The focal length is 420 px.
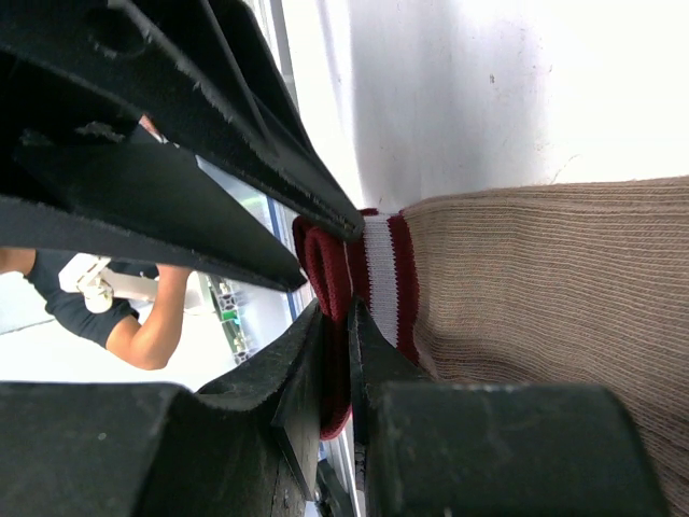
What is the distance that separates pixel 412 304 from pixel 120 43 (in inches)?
4.15

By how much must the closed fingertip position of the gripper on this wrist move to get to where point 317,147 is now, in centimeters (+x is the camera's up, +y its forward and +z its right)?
(7.2, 5.7, -1.2)

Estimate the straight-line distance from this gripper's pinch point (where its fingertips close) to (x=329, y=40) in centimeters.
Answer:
10.4

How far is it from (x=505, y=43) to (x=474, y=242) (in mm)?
47

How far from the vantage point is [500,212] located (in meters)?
0.10

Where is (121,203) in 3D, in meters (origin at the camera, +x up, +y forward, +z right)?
(0.013, 0.105, -0.058)

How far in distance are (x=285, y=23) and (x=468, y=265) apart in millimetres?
158

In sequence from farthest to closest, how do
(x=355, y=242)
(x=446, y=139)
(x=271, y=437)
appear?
1. (x=355, y=242)
2. (x=446, y=139)
3. (x=271, y=437)

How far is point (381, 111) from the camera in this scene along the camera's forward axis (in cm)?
14.2

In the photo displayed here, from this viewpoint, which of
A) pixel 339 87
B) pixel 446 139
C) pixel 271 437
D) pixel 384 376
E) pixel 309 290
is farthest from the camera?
pixel 309 290

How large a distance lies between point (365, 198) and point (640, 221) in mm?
109

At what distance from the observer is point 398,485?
0.098 feet

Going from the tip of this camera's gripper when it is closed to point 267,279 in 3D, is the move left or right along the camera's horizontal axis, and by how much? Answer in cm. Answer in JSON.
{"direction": "left", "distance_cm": 2.1}

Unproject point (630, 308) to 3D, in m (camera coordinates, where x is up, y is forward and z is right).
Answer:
(-0.010, 0.078, 0.052)

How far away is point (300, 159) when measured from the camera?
0.12m

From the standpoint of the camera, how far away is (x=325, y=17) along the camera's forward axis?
16.2 cm

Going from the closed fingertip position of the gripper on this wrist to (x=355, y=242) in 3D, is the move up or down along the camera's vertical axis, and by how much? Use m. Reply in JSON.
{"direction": "up", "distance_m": 0.023}

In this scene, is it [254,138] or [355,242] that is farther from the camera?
[355,242]

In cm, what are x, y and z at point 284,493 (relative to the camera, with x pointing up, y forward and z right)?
(-4.2, 7.4, -1.2)

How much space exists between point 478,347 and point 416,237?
0.129 feet

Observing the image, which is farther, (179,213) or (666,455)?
(179,213)

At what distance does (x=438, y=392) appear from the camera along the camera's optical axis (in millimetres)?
34

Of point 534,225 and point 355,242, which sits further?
point 355,242

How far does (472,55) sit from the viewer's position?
9.9 cm

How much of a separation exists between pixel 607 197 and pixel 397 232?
7.1cm

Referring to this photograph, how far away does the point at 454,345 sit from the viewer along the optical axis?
0.413 ft

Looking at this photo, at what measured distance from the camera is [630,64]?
0.07 meters
